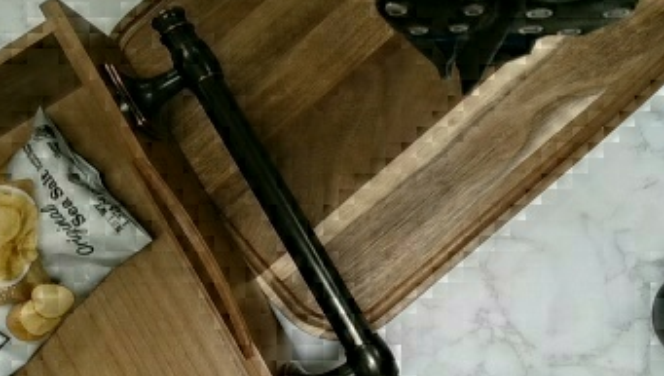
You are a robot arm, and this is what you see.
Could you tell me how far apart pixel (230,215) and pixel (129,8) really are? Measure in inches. 7.1 in
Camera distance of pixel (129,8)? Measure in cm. 46.9 cm
